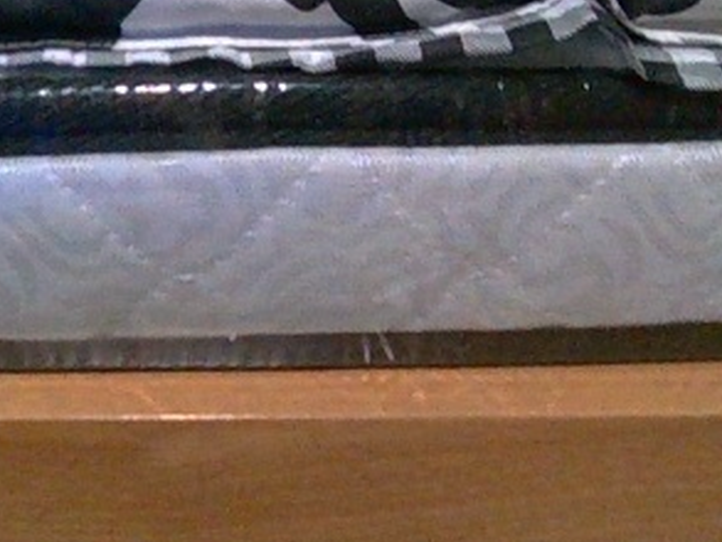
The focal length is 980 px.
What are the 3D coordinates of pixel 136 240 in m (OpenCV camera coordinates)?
(-0.057, -0.008, 0.247)

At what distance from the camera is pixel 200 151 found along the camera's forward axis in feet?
0.78

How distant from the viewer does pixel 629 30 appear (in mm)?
247

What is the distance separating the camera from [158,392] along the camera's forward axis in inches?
10.33

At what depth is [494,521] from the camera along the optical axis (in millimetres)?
280

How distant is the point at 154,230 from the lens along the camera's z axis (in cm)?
24.6

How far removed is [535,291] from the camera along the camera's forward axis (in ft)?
0.89

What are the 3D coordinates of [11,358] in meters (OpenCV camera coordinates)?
(-0.096, 0.024, 0.266)

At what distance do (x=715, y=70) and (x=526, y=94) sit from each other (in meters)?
0.05

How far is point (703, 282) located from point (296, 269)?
0.364ft

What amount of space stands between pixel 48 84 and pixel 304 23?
6.3cm

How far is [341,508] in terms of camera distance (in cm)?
27.4

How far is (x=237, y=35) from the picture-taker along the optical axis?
9.21 inches

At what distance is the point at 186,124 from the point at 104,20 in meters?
0.03

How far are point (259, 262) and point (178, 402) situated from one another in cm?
4.3

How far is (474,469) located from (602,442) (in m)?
0.03

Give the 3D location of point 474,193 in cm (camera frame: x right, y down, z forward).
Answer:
(2.8, -2.0, 25.0)

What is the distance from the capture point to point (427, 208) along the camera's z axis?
251 millimetres
